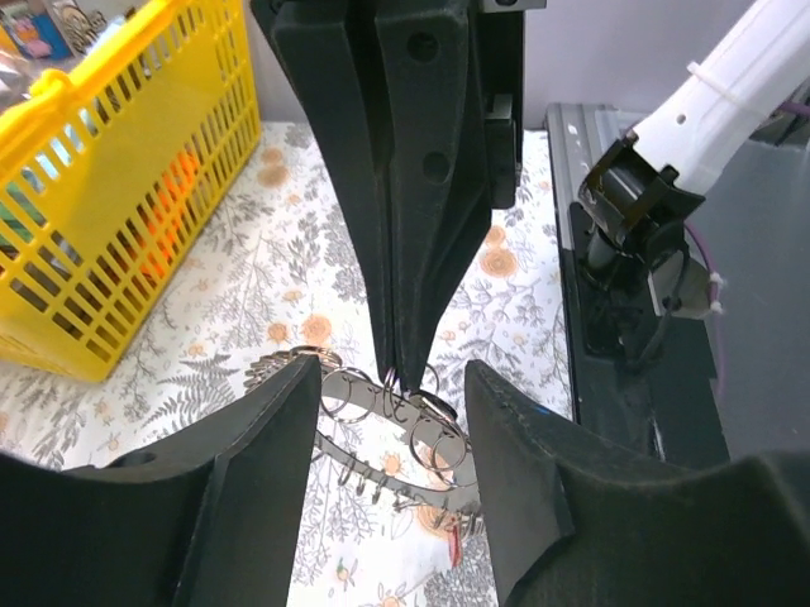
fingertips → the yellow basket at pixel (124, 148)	14.6 in
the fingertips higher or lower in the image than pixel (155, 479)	higher
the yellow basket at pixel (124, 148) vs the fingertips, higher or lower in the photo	higher
